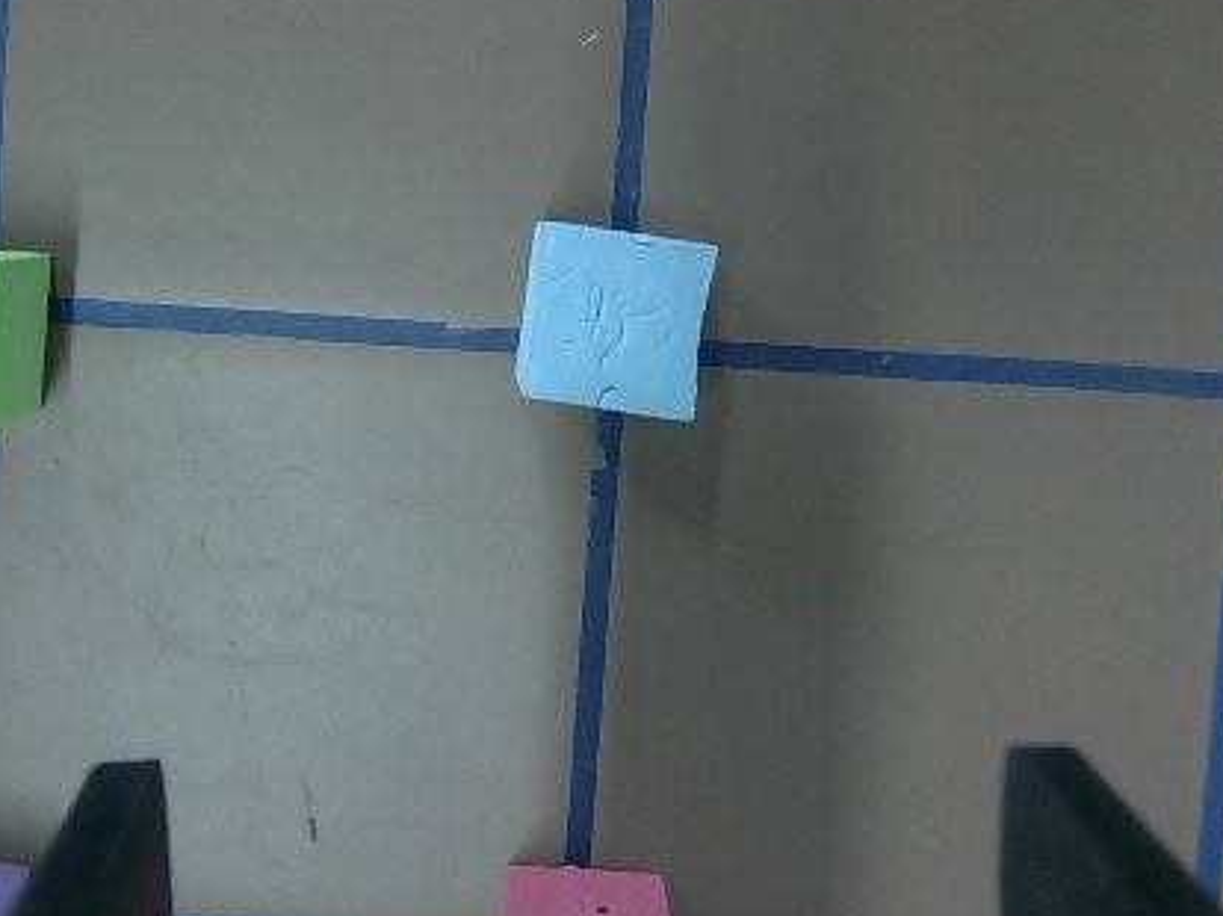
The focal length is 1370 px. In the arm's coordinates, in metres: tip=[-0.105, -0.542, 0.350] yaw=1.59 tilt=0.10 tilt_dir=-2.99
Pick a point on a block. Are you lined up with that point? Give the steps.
Block: pixel (615, 299)
Where the gripper would land: (523, 435)
Offset right in the picture ≈ 0.030 m
Offset up in the picture ≈ 0.051 m
Picture right, in the arm's axes = (cos(yaw), sin(yaw)) = (cos(1.59), sin(1.59)) = (-0.019, 1.000)
Picture up, in the arm's axes = (-sin(yaw), cos(yaw)) = (-1.000, -0.019)
Move = offset right * picture right + offset up * picture up = 0.030 * (-0.019, 1.000) + 0.051 * (-1.000, -0.019) = (-0.052, 0.029) m
Target = tip + move = (-0.105, -0.542) + (-0.052, 0.029) = (-0.157, -0.513) m
Distance to move = sqrt((-0.052)^2 + 0.029^2) = 0.060 m
Lined up (within 0.02 m)? 0.060 >= 0.02, so no
